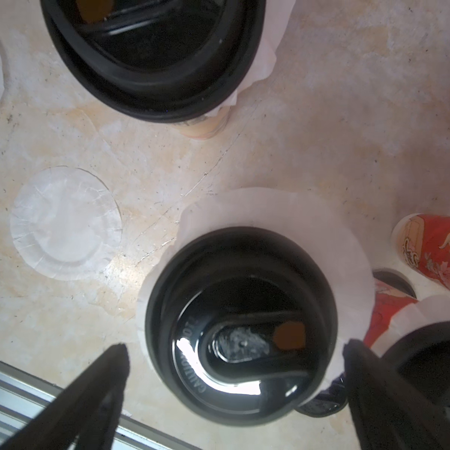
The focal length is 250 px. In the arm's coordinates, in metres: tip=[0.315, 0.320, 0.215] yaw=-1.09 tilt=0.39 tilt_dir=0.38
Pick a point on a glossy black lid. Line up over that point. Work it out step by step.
Glossy black lid: pixel (241, 323)
Going straight down, the gripper lands at: (233, 347)
Error right in the picture ~ 0.003 m
Error up in the picture ~ 0.011 m
Picture right, in the arm's axes = (cos(yaw), sin(yaw)) = (cos(-1.09), sin(-1.09)) = (0.462, -0.887)
Picture up, in the arm's axes = (-sin(yaw), cos(yaw)) = (0.887, 0.462)
Move = error right * picture right + error up * picture up = 0.003 * (0.462, -0.887) + 0.011 * (0.887, 0.462) = (0.011, 0.002) m
Goal = tip + move = (0.315, 0.320) + (0.011, 0.002) = (0.326, 0.322) m
Distance to move = sqrt(0.011**2 + 0.002**2) = 0.011 m
Lined up to begin with (within 0.02 m)? 0.011 < 0.02, so yes
